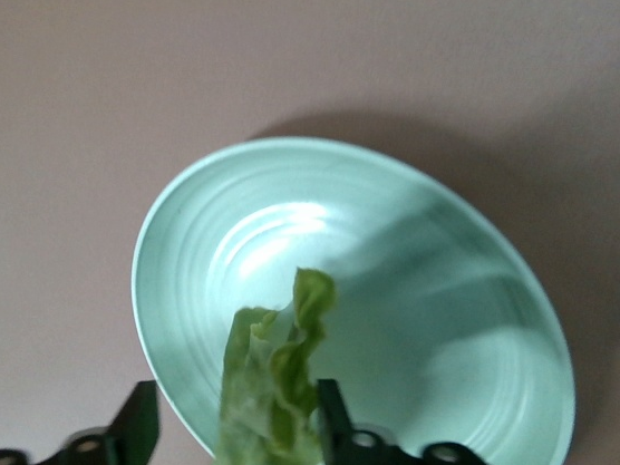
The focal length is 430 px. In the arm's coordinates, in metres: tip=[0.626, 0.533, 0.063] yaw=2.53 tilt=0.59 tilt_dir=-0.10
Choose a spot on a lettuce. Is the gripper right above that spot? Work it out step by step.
Lettuce: at (273, 406)
Where the gripper would land: (237, 397)
Gap right in the image ≈ 0.016 m
Gap up in the image ≈ 0.003 m
Image right, in the arm's axes = (cos(yaw), sin(yaw)) = (cos(2.53), sin(2.53)) = (-0.819, 0.574)
Image up, in the arm's axes = (-sin(yaw), cos(yaw)) = (-0.574, -0.819)
Move = gap right * image right + gap up * image up = 0.016 * (-0.819, 0.574) + 0.003 * (-0.574, -0.819) = (-0.015, 0.007) m
Goal = tip + move = (0.626, 0.533) + (-0.015, 0.007) = (0.611, 0.540) m
Length of the move = sqrt((-0.015)^2 + 0.007^2) = 0.017 m
Lined up (within 0.02 m)? 0.017 < 0.02, so yes
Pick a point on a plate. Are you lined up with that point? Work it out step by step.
Plate: at (443, 306)
Where the gripper would land: (237, 397)
Gap right in the image ≈ 0.062 m
Gap up in the image ≈ 0.029 m
Image right, in the arm's axes = (cos(yaw), sin(yaw)) = (cos(2.53), sin(2.53)) = (-0.819, 0.574)
Image up, in the arm's axes = (-sin(yaw), cos(yaw)) = (-0.574, -0.819)
Move = gap right * image right + gap up * image up = 0.062 * (-0.819, 0.574) + 0.029 * (-0.574, -0.819) = (-0.067, 0.012) m
Goal = tip + move = (0.626, 0.533) + (-0.067, 0.012) = (0.559, 0.545) m
Length of the move = sqrt((-0.067)^2 + 0.012^2) = 0.068 m
Lined up (within 0.02 m)? 0.068 >= 0.02, so no
